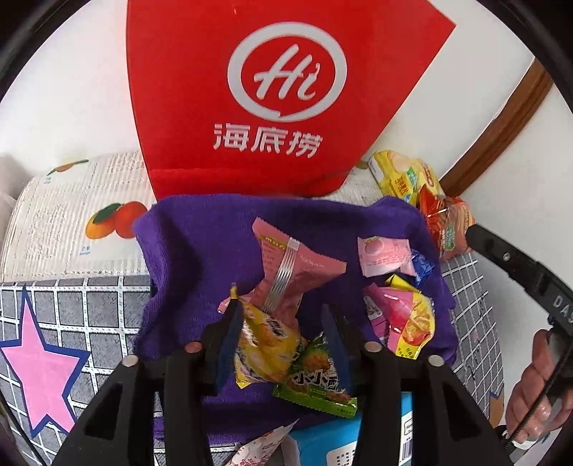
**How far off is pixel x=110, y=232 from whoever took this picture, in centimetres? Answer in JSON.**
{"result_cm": 18.5}

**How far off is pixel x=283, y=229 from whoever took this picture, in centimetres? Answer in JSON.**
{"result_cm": 22.6}

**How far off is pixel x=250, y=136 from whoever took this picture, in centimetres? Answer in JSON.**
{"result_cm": 16.6}

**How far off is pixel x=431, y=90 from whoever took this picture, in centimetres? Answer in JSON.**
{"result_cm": 23.7}

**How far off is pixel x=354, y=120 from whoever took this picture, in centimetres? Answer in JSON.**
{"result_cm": 16.3}

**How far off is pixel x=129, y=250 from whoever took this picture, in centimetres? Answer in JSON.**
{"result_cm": 18.5}

